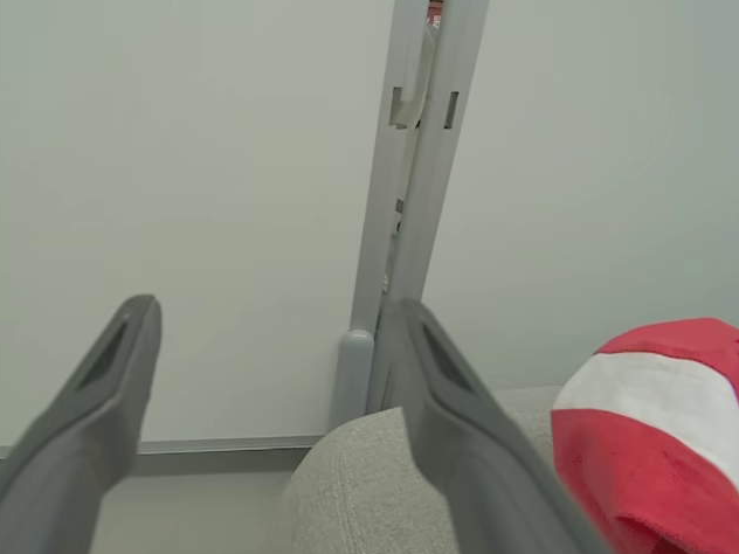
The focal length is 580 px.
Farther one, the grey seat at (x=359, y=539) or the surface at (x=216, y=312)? the surface at (x=216, y=312)
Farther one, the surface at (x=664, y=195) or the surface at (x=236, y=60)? the surface at (x=664, y=195)
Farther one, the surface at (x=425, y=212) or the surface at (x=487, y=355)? the surface at (x=487, y=355)
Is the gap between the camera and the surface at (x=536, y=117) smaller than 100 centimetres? yes
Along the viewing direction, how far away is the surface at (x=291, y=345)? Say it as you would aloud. sixty-two centimetres
